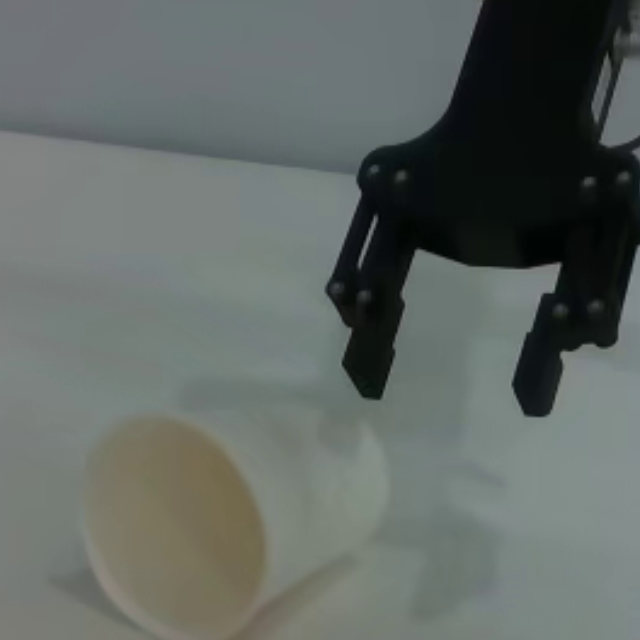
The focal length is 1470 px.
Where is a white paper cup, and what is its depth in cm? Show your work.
Location: (226, 522)
Edge pixels: (229, 411), (245, 628)
Size in pixels = √((245 − 229)² + (628 − 411)²) = 218 px
Physical size ≈ 6.7 cm
Depth = focal length × physical size ÷ size in pixels = 1470 × 6.7 ÷ 218 = 45.2 cm
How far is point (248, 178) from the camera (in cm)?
90.2
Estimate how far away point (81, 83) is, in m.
0.922
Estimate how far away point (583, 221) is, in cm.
45.3
